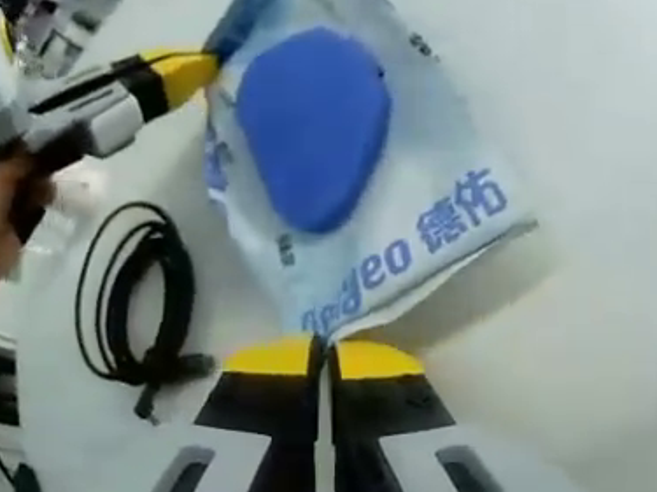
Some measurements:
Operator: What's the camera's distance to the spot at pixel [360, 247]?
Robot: Relative to the camera, the spot at pixel [360, 247] sits at a depth of 13.2 centimeters.
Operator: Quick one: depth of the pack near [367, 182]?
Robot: The pack near [367, 182] is at a depth of 13.7 centimeters.
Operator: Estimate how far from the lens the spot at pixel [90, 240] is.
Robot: The spot at pixel [90, 240] lies at roughly 30.9 centimeters from the camera.
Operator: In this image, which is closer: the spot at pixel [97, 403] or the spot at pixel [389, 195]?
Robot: Of the spot at pixel [389, 195] and the spot at pixel [97, 403], the one nearer the lens is the spot at pixel [389, 195].
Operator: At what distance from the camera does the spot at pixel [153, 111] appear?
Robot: From the look of it, the spot at pixel [153, 111] is 18.0 centimeters from the camera.
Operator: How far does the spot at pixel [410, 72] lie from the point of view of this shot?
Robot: The spot at pixel [410, 72] lies at roughly 13.1 centimeters from the camera.
